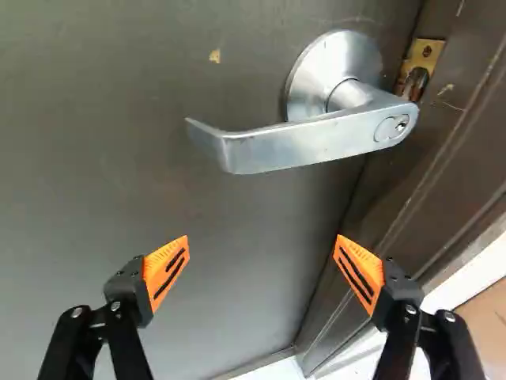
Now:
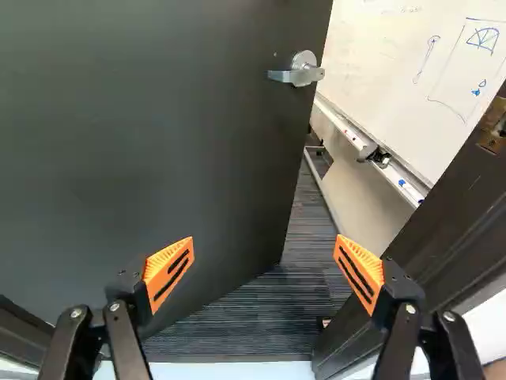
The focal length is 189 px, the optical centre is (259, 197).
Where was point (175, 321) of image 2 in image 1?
hidden
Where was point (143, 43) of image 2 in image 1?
out of view
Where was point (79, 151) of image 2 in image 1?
out of view
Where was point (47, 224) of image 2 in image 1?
out of view
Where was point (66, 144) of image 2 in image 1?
out of view
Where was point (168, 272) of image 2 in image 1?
on the gripper
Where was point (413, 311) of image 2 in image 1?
on the gripper
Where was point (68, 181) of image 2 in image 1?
out of view
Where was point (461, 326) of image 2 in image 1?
on the gripper
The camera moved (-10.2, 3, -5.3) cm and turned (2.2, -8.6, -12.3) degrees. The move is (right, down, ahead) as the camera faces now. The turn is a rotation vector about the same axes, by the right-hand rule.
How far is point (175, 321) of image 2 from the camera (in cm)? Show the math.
In image 1: hidden, so can't triangulate
Depth ≈ 87.7 cm
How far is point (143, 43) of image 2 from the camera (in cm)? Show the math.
In image 1: out of view, so can't triangulate
Depth ≈ 32.2 cm
